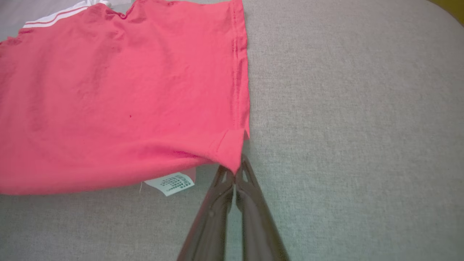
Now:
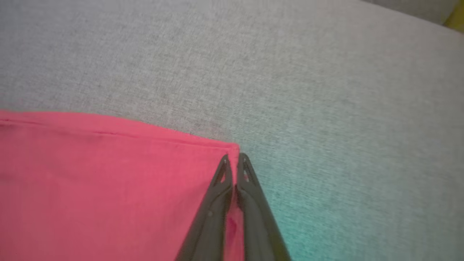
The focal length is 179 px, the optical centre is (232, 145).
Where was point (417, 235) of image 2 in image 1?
[342, 55]
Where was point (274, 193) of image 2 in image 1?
[260, 52]
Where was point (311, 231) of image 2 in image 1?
[284, 62]
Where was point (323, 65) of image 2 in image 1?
[269, 8]
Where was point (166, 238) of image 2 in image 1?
[212, 72]
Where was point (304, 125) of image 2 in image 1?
[267, 27]
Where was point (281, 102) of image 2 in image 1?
[253, 22]
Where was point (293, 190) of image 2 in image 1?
[269, 49]
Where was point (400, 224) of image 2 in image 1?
[330, 52]
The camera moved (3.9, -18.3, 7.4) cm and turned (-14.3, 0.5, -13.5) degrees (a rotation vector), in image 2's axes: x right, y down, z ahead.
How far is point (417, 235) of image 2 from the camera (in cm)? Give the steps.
Same point in image 1: (342, 55)
Lens distortion: too large to triangulate
Depth by eye: about 11.0 cm
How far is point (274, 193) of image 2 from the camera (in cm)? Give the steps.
Same point in image 1: (260, 52)
Lens distortion: small
Without the rotation = (260, 52) rotated by (14.3, -0.5, 13.5) degrees = (294, -2)
Parallax in y = -2 - 193 = -195 px
Pixels from centre = -2 - 145 = -147 px
Depth = (focal length * move down - pixels from centre * move ahead) / parallax = (179 * (-18.3) - (-147) * 7.4) / (-195) = (-3275.7 - (-1087.8)) / (-195) = -2187.9 / (-195) = 11.2 cm
